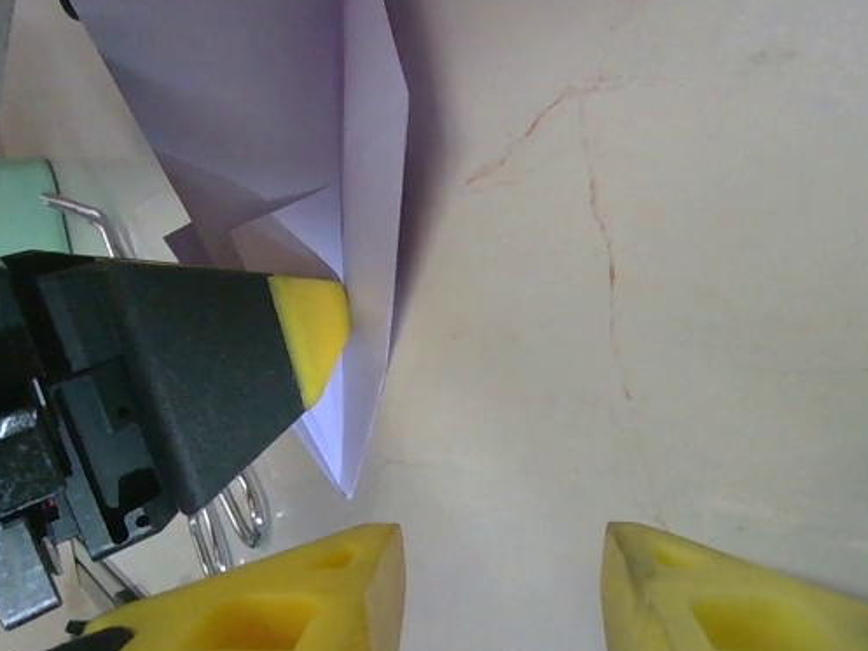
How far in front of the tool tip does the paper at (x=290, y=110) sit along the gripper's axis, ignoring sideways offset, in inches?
Looks like 4.4 in.
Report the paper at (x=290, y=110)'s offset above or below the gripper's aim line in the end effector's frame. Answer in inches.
It's 1.6 in up.
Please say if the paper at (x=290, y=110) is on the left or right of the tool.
Left, that's it.
